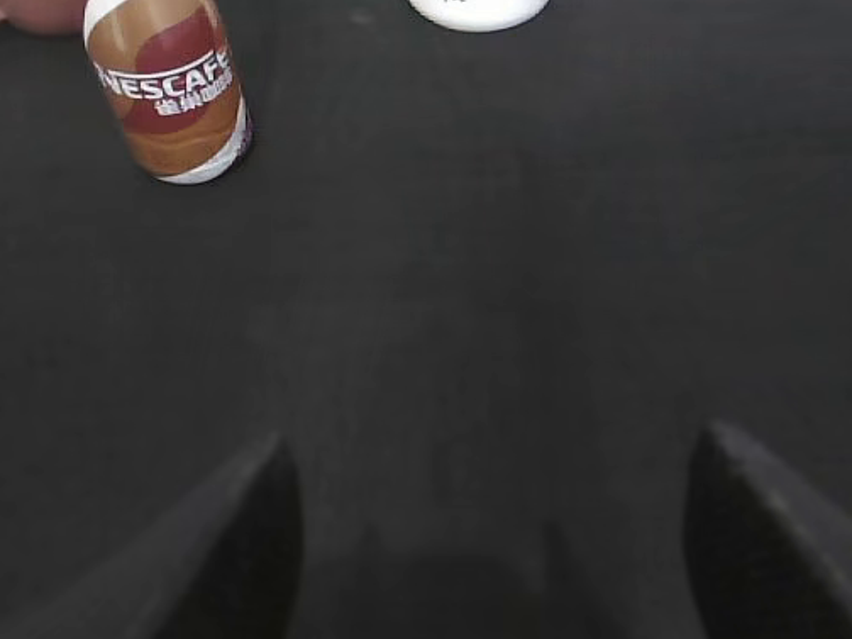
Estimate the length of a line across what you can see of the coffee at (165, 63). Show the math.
Actual size ≈ 4.8 cm
Edges: (105, 92), (225, 36)
Size in pixels = √((225 - 105)² + (92 - 36)²) = 132 px
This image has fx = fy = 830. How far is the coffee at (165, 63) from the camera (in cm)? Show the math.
Distance = focal length × actual size / size in pixels = 830 × 4.8 / 132 = 30.2 cm
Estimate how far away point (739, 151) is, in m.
0.36
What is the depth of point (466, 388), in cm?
29.5
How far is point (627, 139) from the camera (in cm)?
36.7
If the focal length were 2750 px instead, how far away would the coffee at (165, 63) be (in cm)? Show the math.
Distance = focal length × actual size / size in pixels = 2750 × 4.8 / 132 = 100.0 cm
